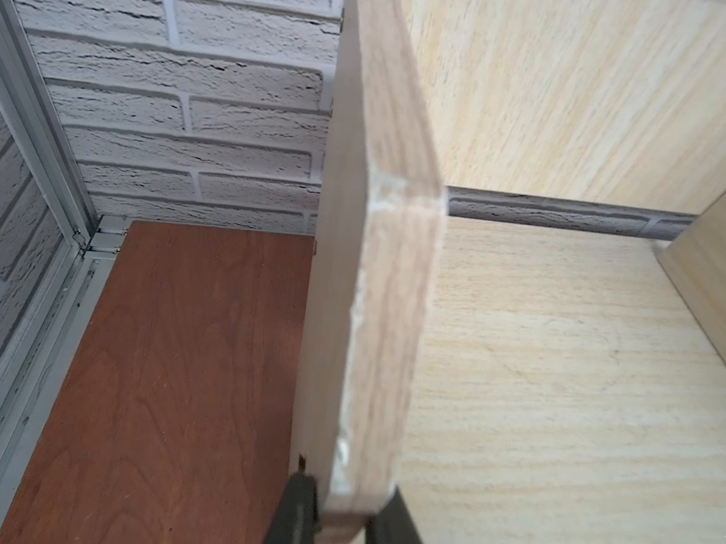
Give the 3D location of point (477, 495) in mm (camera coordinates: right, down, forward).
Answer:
(41, 76, 155)

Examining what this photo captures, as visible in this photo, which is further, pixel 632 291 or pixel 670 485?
pixel 632 291

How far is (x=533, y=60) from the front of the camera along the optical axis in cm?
16.4

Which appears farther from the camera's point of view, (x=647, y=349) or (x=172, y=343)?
(x=172, y=343)

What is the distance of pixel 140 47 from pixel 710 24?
428mm

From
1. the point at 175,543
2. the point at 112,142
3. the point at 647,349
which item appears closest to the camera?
the point at 647,349

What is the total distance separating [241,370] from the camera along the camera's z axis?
41.6 cm

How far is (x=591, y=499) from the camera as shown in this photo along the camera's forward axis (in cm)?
15.9

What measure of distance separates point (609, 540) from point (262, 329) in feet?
1.169

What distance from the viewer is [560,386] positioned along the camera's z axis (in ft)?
0.618

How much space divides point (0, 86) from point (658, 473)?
1.818 feet

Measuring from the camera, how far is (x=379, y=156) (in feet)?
0.196

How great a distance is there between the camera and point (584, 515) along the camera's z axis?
0.155 m

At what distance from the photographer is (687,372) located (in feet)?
0.668

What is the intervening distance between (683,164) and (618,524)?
0.159m

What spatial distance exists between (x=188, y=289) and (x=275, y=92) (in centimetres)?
22.9

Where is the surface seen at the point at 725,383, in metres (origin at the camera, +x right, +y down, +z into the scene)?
(0.171, 0.049, 0.202)

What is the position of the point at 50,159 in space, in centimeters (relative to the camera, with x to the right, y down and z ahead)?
(-35.1, -11.8, 43.0)

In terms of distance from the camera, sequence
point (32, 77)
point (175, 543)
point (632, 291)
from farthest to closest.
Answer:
1. point (32, 77)
2. point (175, 543)
3. point (632, 291)

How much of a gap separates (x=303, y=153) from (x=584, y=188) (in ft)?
1.090

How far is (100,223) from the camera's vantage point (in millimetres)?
519

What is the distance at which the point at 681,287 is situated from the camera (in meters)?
0.236
